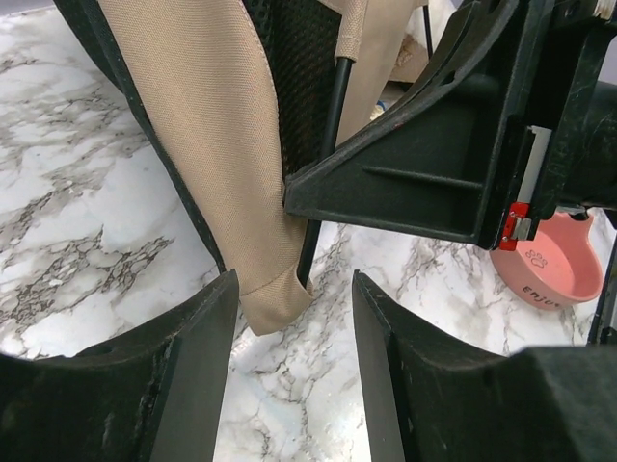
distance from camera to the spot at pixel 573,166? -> Approximately 153 millimetres.
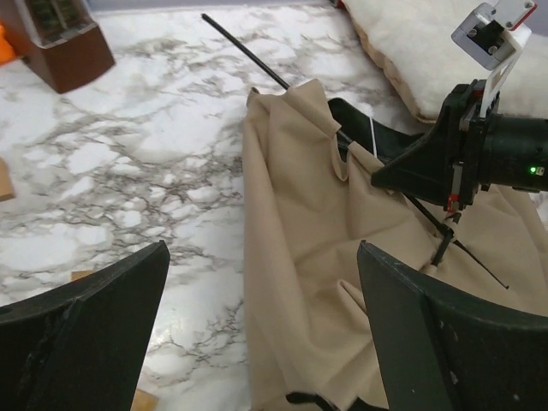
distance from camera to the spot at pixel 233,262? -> Approximately 401 millimetres.
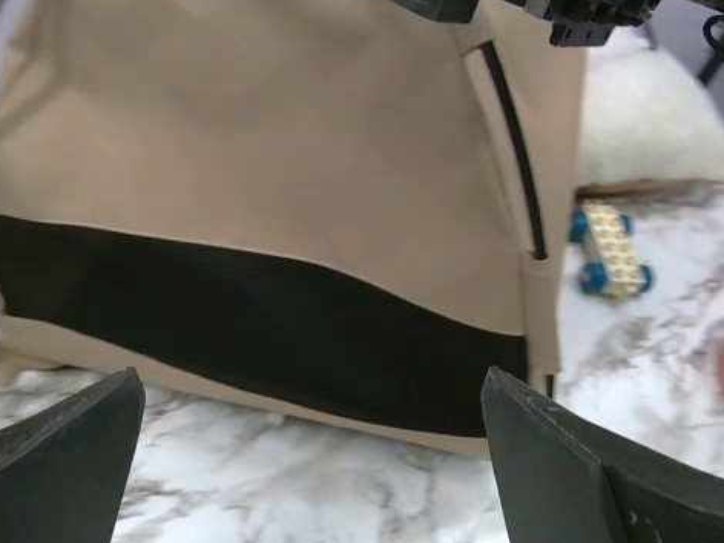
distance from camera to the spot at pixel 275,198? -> Approximately 331 millimetres.
